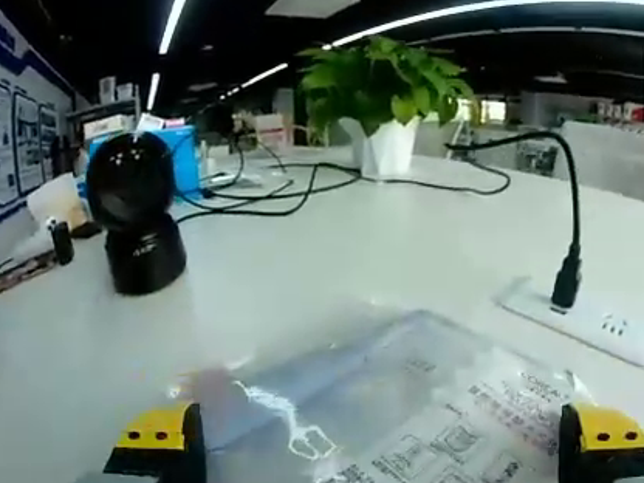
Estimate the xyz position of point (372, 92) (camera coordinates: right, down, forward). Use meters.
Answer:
(0.085, -0.288, 0.580)

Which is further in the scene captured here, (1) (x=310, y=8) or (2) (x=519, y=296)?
(1) (x=310, y=8)

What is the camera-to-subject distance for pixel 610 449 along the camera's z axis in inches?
1.82

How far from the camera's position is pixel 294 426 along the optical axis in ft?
0.374

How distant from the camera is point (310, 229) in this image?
0.382m

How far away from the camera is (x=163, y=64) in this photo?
4.858 m

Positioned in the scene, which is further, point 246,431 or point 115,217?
point 115,217

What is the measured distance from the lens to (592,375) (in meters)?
0.118

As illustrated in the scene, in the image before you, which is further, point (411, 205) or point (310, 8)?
point (310, 8)

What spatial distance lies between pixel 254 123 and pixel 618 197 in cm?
119.9

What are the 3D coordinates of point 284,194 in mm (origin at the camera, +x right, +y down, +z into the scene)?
(-67, -81, 566)

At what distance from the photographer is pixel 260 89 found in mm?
5576

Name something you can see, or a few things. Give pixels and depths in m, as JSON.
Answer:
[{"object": "white table", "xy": [389, 267], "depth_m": 0.272}, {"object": "sheet goods", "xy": [404, 468], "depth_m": 0.088}]

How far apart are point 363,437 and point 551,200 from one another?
51.5 centimetres

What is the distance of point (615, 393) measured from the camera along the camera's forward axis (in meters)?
0.100

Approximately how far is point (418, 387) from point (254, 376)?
3.26 inches

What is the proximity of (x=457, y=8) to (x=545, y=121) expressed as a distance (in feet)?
7.631

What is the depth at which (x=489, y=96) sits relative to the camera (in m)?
4.305
